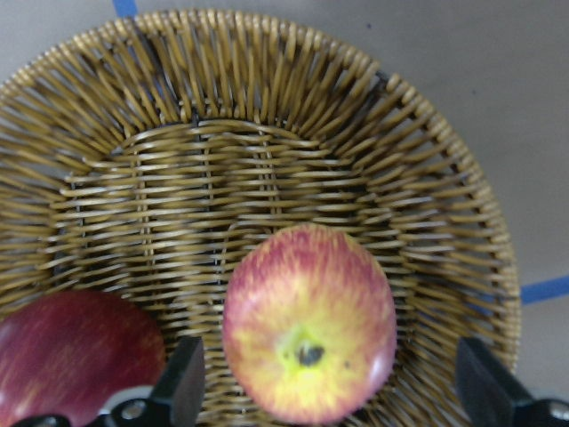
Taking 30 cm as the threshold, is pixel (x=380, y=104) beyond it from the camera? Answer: No
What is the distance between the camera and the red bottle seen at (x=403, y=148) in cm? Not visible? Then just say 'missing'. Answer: missing
